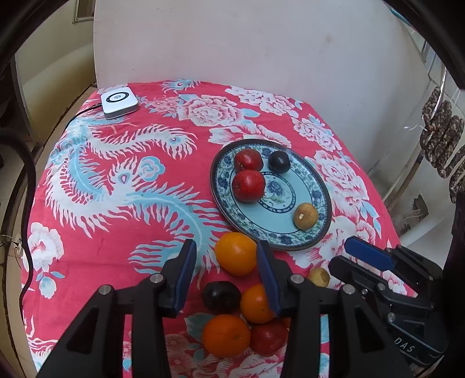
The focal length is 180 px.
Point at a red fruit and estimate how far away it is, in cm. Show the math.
Location: (247, 185)
Edges: (231, 186), (264, 186)
Apparent size = 264 - 231 = 33 px
Actual size ≈ 3.1 cm
Depth = focal length · actual size / apparent size = 180 · 3.1 / 33 = 16.9 cm
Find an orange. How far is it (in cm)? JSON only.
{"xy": [226, 333], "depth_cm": 8.9}
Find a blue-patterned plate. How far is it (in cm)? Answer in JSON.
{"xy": [265, 219], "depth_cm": 17.1}
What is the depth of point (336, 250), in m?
0.17
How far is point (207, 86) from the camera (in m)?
0.33
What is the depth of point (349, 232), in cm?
19.0
